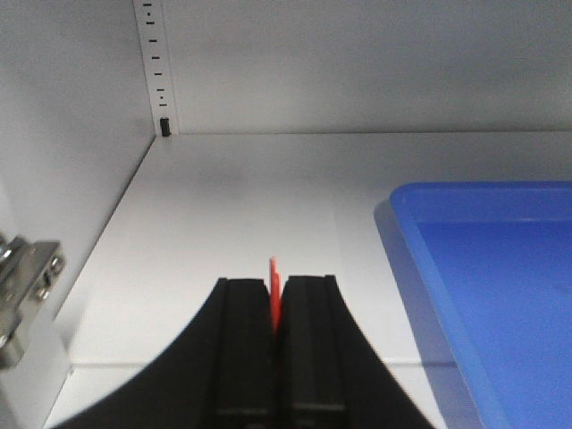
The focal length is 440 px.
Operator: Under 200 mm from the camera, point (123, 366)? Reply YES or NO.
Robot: NO.
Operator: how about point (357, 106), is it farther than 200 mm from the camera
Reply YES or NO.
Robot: YES.
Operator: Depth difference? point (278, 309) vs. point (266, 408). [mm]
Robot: 30 mm.
